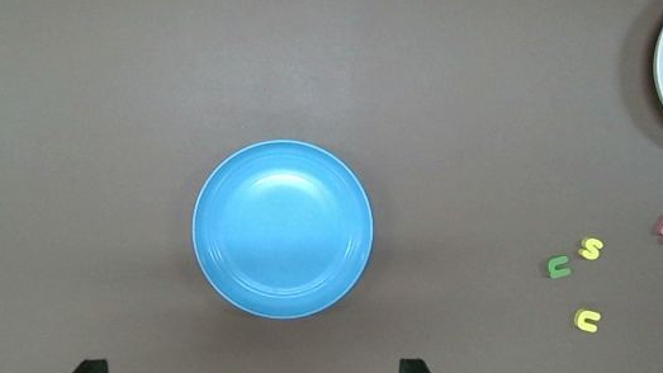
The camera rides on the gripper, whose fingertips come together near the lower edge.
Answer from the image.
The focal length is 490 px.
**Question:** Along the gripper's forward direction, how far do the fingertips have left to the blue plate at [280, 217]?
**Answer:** 39.2 centimeters.

